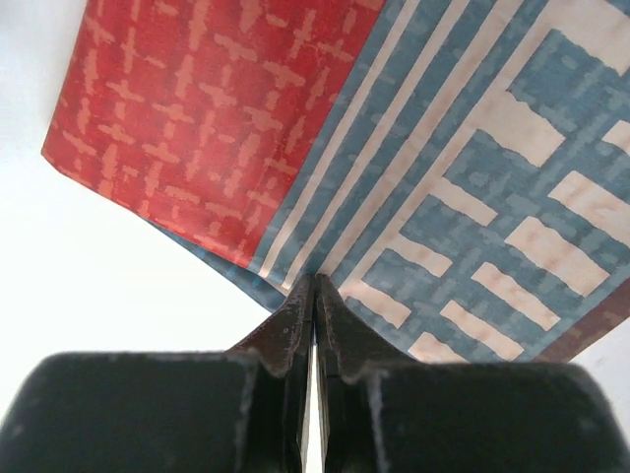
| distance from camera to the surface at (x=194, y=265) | 0.16 m |
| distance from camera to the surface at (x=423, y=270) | 0.14 m |
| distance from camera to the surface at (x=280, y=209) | 0.13 m |
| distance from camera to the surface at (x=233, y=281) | 0.15 m |
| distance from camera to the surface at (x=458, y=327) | 0.14 m |
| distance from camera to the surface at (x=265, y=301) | 0.15 m |
